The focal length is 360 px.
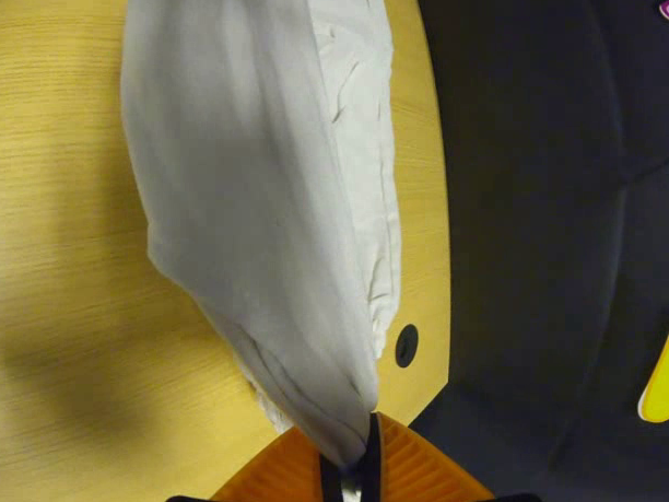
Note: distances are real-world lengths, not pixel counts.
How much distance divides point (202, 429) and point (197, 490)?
6.4cm

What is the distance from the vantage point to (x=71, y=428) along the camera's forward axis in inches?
4.80

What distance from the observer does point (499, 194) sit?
0.387 meters

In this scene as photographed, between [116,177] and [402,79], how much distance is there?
12.66 inches

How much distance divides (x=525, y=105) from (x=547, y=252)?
0.194 meters

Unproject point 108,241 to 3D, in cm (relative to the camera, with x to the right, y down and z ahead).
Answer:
(-11.1, -0.6, 14.6)

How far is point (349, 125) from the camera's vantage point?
269 mm

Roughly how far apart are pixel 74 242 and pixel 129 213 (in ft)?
0.108

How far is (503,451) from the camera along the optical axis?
430 millimetres

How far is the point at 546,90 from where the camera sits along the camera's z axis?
297 mm

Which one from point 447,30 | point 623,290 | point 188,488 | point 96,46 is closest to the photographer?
point 96,46

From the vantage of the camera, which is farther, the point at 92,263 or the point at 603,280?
the point at 603,280

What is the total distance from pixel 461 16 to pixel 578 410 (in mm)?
602

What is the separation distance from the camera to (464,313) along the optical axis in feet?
1.567

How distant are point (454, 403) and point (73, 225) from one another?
23.01 inches

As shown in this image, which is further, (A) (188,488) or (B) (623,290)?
(B) (623,290)

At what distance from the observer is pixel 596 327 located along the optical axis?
30.8 cm

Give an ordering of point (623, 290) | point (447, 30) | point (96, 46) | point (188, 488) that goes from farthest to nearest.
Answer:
point (447, 30) → point (623, 290) → point (188, 488) → point (96, 46)

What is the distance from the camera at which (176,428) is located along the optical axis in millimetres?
173

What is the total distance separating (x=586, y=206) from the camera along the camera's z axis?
0.981 ft

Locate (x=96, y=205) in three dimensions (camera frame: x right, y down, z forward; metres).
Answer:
(-0.114, -0.026, 0.139)

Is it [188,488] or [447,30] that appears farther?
[447,30]

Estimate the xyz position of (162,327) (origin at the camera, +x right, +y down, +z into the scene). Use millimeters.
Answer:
(-94, 47, 170)
